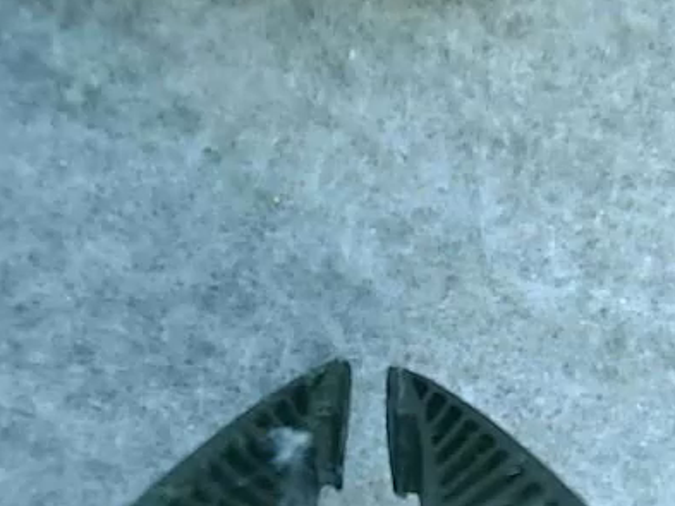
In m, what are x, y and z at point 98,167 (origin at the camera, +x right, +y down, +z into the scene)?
(-0.040, -0.015, 0.137)

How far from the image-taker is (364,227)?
5.33 inches

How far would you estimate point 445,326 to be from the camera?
13.4 cm

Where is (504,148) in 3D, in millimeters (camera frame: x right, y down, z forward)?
(30, -19, 137)

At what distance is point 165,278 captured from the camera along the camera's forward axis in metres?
0.135

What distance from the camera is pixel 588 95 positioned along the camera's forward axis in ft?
0.451

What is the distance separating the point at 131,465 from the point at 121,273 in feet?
0.104

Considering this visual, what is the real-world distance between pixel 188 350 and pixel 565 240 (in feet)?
0.224

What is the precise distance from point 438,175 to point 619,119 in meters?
0.035

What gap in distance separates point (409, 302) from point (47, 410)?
2.43 inches

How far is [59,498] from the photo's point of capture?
0.131 m

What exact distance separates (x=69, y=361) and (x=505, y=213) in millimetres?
78

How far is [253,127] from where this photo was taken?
13.7 centimetres

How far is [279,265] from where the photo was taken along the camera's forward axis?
135mm

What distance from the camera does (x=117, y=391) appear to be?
13.3 cm

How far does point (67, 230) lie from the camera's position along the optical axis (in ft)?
0.445

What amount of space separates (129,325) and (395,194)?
50mm

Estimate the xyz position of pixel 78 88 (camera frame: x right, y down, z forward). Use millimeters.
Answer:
(-44, -28, 138)
